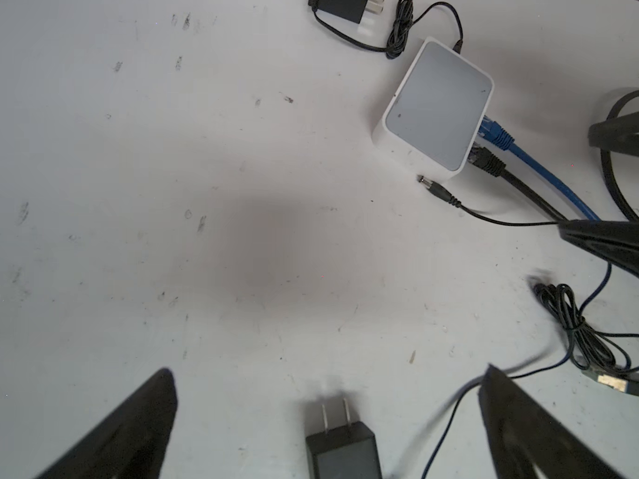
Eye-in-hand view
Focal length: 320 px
In the real world, how wide is the switch in cm? Digits only.
=> 7.0
The black power adapter is how far from the camera in cm? Digits only.
=> 15.7
